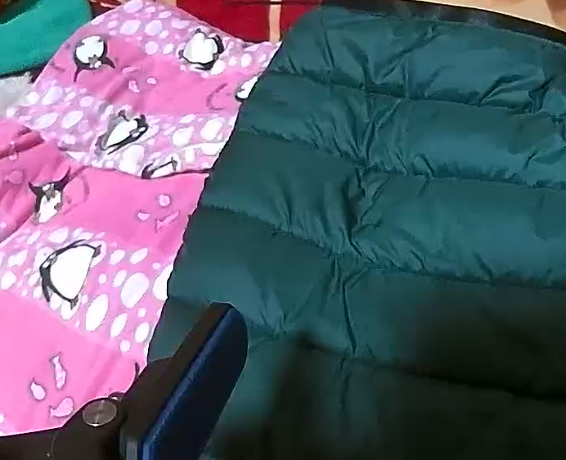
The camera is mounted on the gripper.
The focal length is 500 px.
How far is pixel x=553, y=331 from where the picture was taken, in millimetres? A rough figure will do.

136

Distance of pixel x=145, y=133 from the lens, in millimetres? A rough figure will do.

408

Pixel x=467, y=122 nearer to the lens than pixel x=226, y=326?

No

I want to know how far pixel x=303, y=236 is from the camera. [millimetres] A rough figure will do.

190

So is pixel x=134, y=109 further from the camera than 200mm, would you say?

Yes

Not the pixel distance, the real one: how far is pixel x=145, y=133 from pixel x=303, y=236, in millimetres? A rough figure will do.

263

